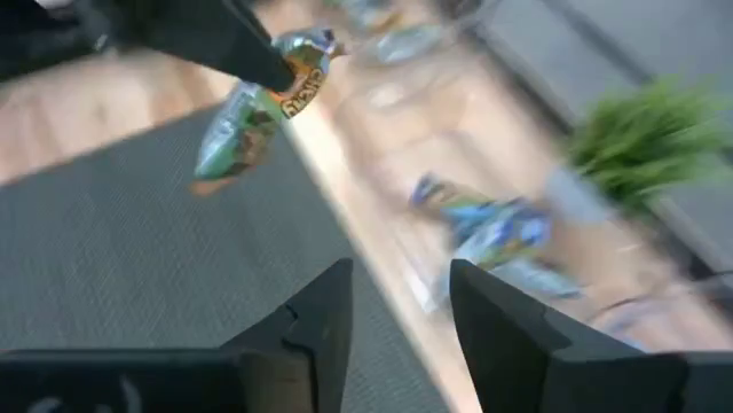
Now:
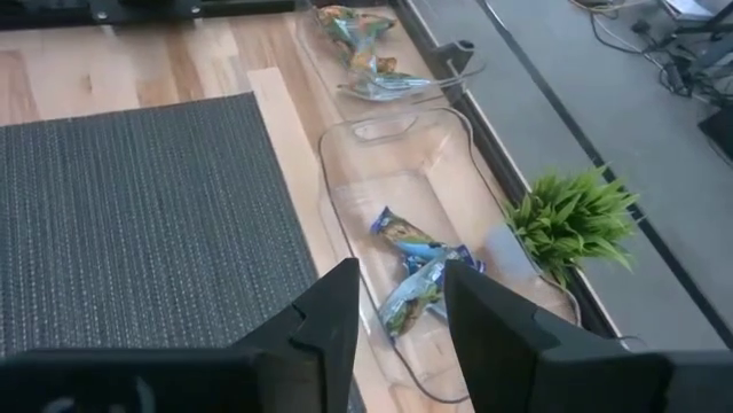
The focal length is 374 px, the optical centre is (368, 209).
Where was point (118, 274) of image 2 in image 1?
[167, 295]
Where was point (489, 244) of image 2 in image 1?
[549, 191]
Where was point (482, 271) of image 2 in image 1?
[544, 223]
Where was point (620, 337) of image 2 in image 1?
[725, 269]
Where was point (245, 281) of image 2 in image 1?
[291, 280]
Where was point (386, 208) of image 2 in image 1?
[424, 176]
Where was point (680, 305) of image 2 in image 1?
out of view
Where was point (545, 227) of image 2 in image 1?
[611, 159]
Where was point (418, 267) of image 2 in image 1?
[470, 233]
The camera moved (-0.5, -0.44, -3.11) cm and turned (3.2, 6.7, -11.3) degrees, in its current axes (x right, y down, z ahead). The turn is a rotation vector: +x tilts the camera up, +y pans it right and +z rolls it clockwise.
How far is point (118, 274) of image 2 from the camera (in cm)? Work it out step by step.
Match in image 1: (167, 295)
Lens distortion: small
With the camera's turn undone = (167, 295) rotated by (-3.2, -6.7, 11.3) degrees = (87, 275)
Disparity in x = 87 - 118 = -31 px
Pixels from centre = 87 - 368 = -281 px
Depth = (focal length * move right - pixels from centre * move ahead) / disparity = (374 * (-0.5) - (-281) * (-3.11)) / (-31) = (-187 - 873.91) / (-31) = -1060.91 / (-31) = 34.2 cm
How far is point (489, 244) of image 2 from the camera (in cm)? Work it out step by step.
Match in image 1: (549, 191)
Lens distortion: small
With the camera's turn undone = (549, 191) rotated by (-3.2, -6.7, 11.3) degrees = (496, 242)
Disparity in x = 496 - 489 = 7 px, too small to triangulate
Depth ≈ 43.6 cm
